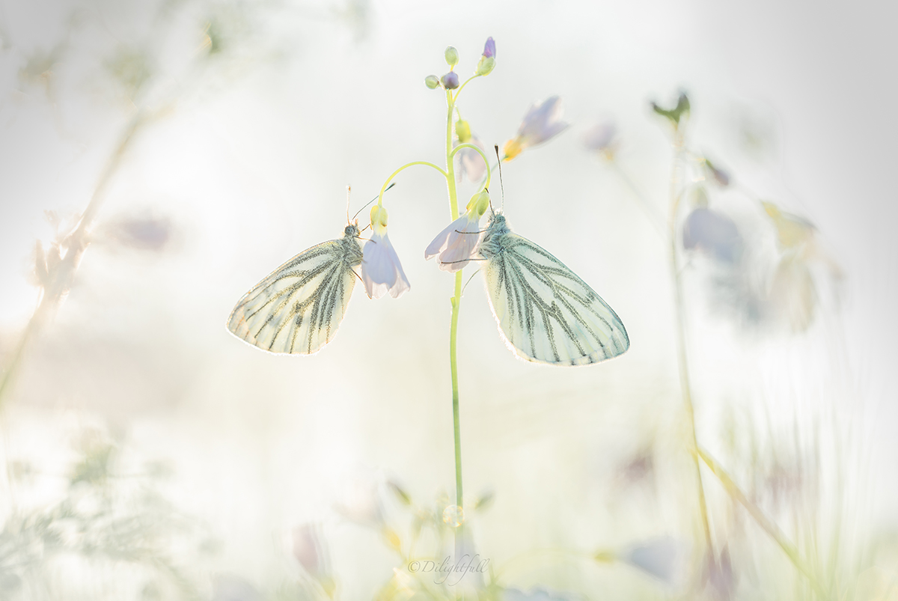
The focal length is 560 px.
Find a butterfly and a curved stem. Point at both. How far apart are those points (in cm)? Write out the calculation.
Butterfly: at (545, 303), depth ≈ 9.3 cm
Curved stem: at (453, 327), depth ≈ 7.5 cm
Gap across the image ≈ 1.6 cm
Depth gap = 9.3 - 7.5 = 1.8 cm
Straight-line distance = √(gap across the image² + depth gap²) = √(1.6² + 1.8²) = 2.4 cm
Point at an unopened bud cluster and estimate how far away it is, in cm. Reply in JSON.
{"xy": [453, 61], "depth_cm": 8.1}
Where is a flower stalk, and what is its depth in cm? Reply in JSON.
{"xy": [682, 337], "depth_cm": 9.9}
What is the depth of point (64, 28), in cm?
11.8
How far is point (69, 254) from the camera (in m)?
0.101
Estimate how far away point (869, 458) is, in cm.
10.9
